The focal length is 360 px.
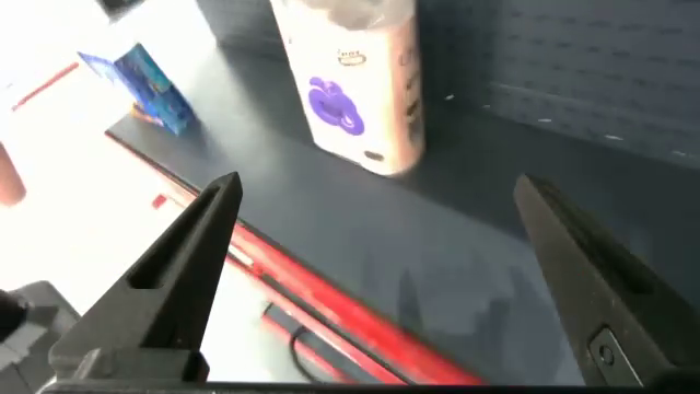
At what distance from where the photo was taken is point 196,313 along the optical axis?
0.289 feet

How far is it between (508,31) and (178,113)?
498mm

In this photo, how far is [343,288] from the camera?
36.4 centimetres

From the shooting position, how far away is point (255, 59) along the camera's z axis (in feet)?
2.256

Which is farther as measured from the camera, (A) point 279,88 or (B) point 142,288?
(A) point 279,88

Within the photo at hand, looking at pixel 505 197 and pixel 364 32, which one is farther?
pixel 505 197

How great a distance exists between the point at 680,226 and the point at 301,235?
366mm

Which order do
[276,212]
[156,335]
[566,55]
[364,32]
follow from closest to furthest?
[156,335] < [364,32] < [566,55] < [276,212]

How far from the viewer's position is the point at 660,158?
370 mm

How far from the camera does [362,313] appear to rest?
1.125 feet

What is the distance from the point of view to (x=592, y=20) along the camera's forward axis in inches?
12.66

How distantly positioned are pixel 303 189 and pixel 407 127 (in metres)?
0.154

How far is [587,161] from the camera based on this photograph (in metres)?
0.389

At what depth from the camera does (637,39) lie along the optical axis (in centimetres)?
31.2

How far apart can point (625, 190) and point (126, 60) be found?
0.633 meters

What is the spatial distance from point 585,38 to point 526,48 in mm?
54

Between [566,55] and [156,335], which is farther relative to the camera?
[566,55]

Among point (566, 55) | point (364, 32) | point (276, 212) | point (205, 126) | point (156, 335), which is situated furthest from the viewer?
point (205, 126)

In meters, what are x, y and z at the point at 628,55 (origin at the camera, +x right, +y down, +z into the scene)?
(0.249, -0.127, 0.324)

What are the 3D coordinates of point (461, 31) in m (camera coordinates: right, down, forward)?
(0.125, -0.187, 0.408)

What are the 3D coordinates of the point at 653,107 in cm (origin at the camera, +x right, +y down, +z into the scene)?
(28.7, -8.5, 34.3)

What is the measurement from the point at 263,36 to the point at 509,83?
47.2 centimetres

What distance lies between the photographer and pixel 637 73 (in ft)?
1.084
